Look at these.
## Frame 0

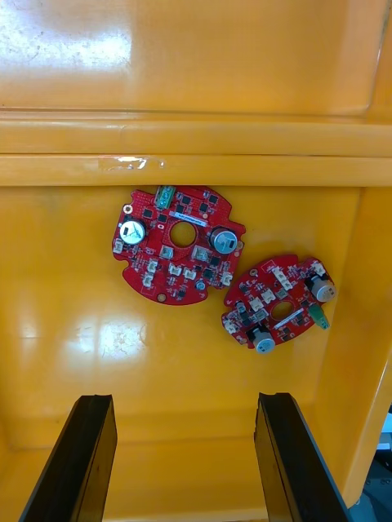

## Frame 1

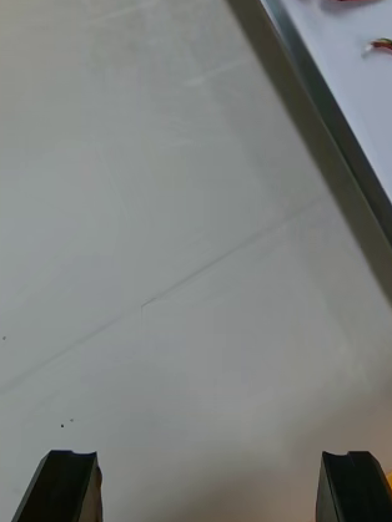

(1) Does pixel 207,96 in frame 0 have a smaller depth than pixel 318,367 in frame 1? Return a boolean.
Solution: True
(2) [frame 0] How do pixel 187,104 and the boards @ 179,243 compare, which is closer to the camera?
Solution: Pixel 187,104.
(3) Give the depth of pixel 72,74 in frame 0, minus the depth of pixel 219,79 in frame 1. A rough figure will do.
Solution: -9 centimetres.
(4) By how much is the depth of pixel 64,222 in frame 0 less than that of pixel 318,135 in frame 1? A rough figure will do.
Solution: 6 centimetres.
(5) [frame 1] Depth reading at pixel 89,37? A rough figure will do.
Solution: Approximately 27 centimetres.
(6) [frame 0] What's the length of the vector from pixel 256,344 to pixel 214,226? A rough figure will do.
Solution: Approximately 10 centimetres.
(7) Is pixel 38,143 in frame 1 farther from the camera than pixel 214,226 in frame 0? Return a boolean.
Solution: True
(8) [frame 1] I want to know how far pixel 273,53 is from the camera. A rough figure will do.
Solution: Approximately 28 centimetres.
